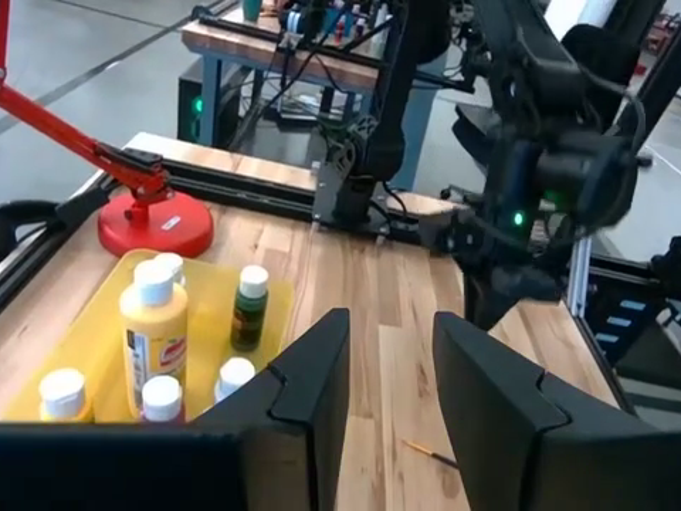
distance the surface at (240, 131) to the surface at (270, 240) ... 77 inches
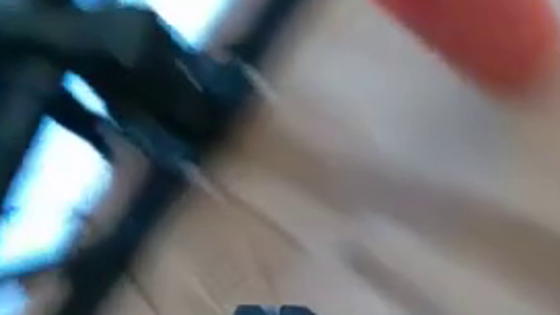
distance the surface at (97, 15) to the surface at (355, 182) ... 11 inches
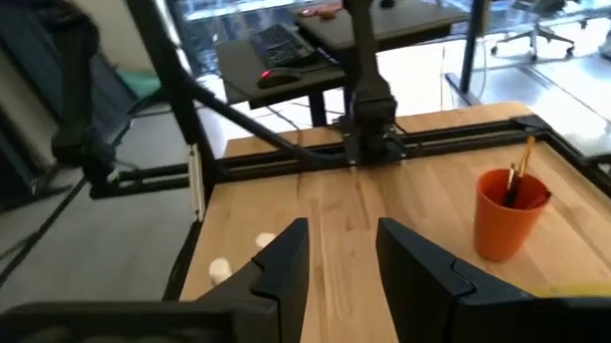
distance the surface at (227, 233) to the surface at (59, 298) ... 60 inches
